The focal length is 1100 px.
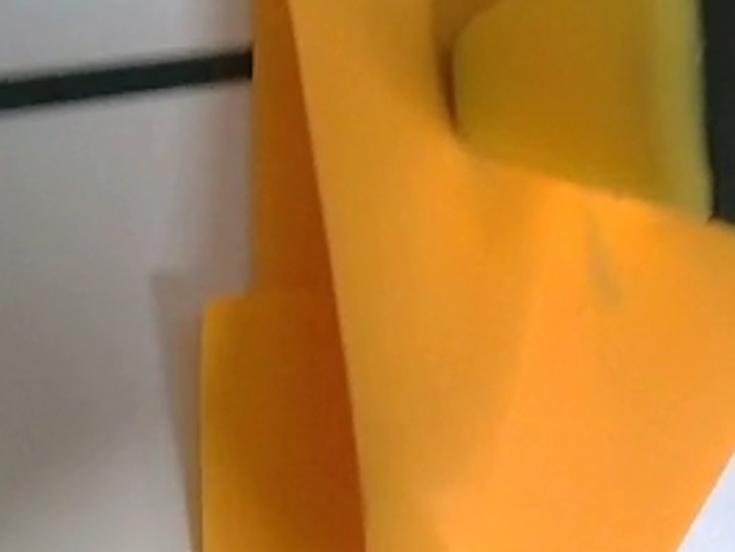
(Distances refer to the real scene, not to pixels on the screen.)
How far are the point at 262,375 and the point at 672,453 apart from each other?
0.068 m

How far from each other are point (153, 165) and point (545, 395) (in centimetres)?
6.1

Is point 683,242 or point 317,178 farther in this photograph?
point 683,242

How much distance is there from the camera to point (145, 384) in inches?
4.87

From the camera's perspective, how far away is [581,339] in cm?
15.4

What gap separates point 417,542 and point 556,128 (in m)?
0.054

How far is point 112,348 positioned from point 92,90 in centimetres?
2.7

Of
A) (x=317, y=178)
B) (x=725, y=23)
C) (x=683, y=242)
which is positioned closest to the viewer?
(x=725, y=23)

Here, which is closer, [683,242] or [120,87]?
[120,87]

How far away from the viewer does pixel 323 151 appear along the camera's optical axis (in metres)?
0.131

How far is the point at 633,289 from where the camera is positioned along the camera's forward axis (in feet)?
0.521

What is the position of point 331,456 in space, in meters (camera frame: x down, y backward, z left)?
(0.022, -0.134, 0.004)

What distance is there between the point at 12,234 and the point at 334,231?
3.5 cm

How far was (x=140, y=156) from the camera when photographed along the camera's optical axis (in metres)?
0.124

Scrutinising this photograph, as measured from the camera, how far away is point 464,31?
0.452 ft

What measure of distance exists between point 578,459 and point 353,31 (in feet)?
0.216

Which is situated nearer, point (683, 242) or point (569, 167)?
point (569, 167)

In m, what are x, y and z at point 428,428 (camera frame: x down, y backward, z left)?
(0.019, -0.137, -0.008)

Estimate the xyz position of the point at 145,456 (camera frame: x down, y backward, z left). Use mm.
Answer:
(20, -124, 24)

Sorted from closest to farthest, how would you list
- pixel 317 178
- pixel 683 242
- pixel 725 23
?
pixel 725 23 < pixel 317 178 < pixel 683 242

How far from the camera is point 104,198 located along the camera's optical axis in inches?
4.79

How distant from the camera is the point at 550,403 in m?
0.150

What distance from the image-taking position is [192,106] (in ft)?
0.415
